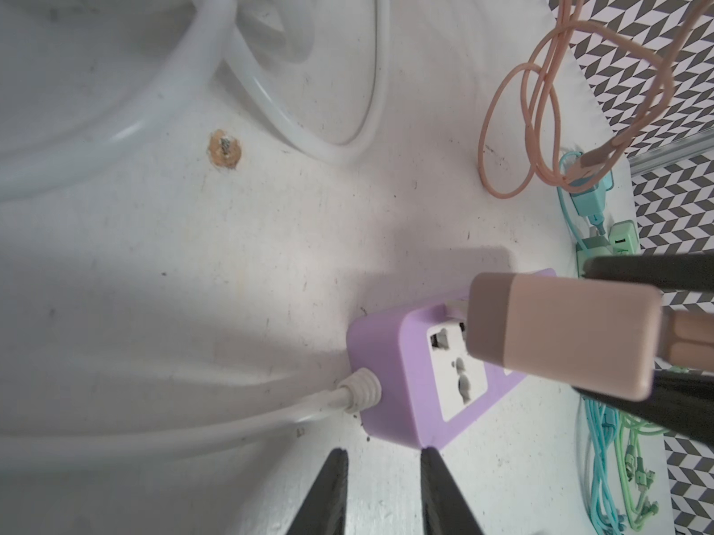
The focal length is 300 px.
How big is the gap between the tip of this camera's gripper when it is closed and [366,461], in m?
0.033

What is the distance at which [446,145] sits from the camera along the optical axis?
19.6 cm

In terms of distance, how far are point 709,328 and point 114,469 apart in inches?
6.11

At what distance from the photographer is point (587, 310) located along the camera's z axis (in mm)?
70

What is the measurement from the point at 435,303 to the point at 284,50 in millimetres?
112

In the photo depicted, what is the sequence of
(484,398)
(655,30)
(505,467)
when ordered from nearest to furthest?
(484,398) → (505,467) → (655,30)

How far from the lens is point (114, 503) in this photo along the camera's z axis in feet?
0.242

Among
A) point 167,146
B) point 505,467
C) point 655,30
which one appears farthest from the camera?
point 655,30

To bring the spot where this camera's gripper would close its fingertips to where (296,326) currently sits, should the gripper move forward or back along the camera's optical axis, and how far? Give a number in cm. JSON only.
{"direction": "forward", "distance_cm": 2.1}

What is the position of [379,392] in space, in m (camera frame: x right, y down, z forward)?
(0.009, 0.044, 0.108)

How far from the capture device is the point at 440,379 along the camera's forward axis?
11.0 cm

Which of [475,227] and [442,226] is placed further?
[475,227]

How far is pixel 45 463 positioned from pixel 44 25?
9.7cm

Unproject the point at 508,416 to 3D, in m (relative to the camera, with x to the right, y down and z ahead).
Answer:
(0.101, 0.093, 0.187)

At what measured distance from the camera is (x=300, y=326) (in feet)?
0.365

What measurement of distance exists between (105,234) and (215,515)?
78mm

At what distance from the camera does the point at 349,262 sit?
0.424ft

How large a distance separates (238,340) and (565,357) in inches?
3.74

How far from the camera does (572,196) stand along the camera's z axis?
1.131ft

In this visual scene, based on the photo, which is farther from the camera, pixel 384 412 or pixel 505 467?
pixel 505 467

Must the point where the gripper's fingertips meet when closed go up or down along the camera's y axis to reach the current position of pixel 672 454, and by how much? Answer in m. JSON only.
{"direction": "down", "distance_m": 0.293}

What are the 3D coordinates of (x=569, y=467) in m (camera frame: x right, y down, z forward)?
(0.184, 0.162, 0.233)

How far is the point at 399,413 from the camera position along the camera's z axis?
0.103 meters

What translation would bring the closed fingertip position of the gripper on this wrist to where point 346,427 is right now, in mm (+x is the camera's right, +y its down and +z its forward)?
(-10, 1, 26)

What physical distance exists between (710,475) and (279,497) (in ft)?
2.790

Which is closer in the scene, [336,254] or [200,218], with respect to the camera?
[200,218]

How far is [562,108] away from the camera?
1.240 feet
